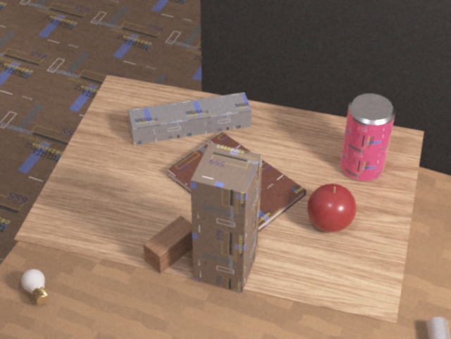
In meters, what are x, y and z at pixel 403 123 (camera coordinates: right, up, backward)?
(0.341, 0.087, -1.612)

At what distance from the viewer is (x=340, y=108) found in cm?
164.9

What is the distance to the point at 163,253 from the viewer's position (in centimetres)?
111.2

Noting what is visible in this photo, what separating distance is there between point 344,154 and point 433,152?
1.470ft

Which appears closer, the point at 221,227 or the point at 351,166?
the point at 221,227

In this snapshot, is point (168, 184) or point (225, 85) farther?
point (225, 85)

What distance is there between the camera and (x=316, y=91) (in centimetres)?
164.4

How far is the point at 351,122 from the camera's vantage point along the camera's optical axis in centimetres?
119.4

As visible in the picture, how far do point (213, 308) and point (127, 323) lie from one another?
114 mm

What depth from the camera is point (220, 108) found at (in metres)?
1.319

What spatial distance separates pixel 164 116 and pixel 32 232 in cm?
27.3

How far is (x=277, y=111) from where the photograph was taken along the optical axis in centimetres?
136.8

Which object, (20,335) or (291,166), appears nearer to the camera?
(20,335)

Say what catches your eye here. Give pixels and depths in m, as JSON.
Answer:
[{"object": "bulb", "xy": [35, 285], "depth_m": 1.092}, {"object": "can", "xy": [367, 136], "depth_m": 1.190}]

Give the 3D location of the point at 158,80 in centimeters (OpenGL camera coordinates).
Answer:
(-18.8, 25.1, -236.8)

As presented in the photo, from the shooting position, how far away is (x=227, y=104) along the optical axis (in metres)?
1.326

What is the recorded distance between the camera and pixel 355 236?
46.59 inches

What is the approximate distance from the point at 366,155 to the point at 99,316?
442 mm
